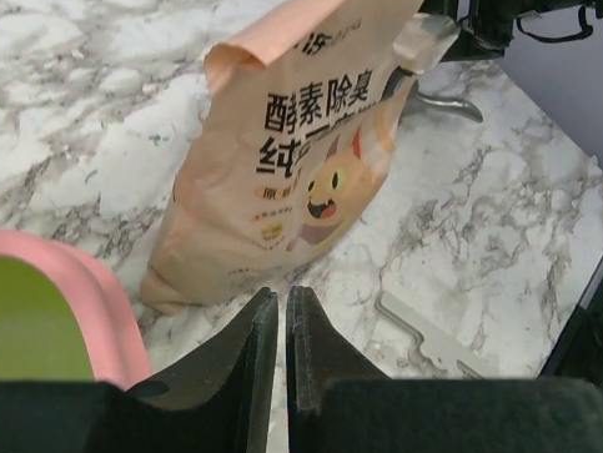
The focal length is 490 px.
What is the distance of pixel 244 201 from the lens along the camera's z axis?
0.299m

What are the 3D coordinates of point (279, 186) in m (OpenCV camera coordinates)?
(-0.013, -0.024, 0.293)

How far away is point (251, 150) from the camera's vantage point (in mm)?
275

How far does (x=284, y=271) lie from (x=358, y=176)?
9.8cm

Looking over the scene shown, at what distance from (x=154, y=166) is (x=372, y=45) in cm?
24.7

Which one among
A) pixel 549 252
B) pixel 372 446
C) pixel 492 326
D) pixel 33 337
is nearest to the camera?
pixel 372 446

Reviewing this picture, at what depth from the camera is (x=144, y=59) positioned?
0.507 meters

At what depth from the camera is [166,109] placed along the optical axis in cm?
49.0

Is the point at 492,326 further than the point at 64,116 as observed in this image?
Yes

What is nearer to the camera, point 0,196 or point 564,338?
point 0,196

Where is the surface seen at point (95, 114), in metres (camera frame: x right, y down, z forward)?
(-0.193, -0.105, 0.460)

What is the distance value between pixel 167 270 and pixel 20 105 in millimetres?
212

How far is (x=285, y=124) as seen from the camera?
0.867 ft

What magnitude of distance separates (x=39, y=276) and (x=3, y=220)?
15.9 centimetres

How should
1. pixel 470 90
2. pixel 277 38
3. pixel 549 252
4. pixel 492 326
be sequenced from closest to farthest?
pixel 277 38 < pixel 492 326 < pixel 549 252 < pixel 470 90

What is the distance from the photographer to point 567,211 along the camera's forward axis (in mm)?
648

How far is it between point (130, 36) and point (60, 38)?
0.067 m

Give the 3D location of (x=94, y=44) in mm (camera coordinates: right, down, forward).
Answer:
(-208, -183, 494)

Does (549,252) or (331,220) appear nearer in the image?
(331,220)

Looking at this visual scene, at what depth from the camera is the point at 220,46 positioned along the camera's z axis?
194mm

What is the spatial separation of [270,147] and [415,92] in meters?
0.385

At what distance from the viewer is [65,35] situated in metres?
0.486

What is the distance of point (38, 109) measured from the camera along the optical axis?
44.1 centimetres
